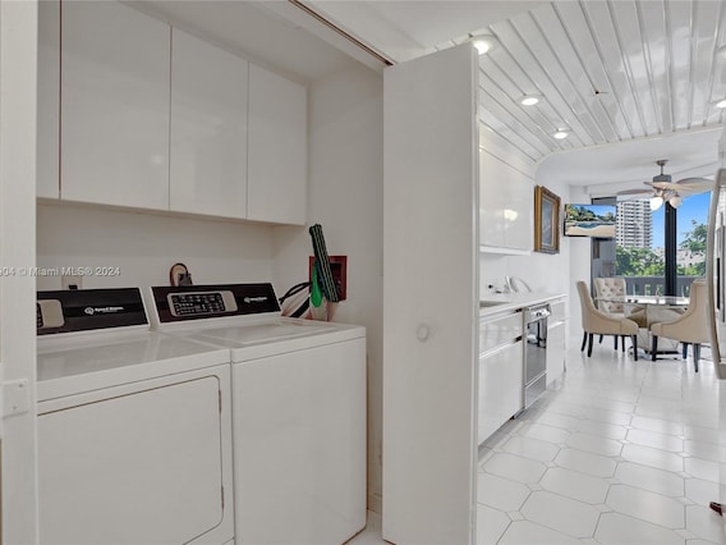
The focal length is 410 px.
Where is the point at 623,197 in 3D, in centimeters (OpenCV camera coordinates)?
(432, -124, 680)

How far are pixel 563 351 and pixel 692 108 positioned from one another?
238 cm

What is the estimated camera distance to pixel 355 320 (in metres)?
2.14

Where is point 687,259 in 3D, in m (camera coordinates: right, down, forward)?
(5.04, -0.21, 6.37)

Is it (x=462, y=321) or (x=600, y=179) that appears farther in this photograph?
(x=600, y=179)

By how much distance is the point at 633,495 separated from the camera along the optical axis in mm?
2202

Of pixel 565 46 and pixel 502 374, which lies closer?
pixel 565 46

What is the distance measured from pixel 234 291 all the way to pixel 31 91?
4.70 feet

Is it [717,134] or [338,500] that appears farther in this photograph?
[717,134]

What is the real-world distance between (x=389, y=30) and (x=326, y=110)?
2.05 feet

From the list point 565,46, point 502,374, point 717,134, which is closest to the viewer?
point 565,46

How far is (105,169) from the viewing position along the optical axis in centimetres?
155

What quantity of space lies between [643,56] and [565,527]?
103 inches

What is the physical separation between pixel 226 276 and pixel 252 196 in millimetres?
505

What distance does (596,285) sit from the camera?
21.2 feet

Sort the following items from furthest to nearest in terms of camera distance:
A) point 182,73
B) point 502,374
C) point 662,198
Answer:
point 662,198
point 502,374
point 182,73

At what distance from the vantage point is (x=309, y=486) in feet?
5.40

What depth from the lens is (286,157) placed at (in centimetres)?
221

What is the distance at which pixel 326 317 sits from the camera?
2.23 metres

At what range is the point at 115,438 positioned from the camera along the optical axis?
44.3 inches

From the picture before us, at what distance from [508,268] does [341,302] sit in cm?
287

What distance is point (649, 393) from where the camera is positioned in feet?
12.9

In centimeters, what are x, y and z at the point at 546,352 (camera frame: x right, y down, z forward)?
(162, 71, 363)
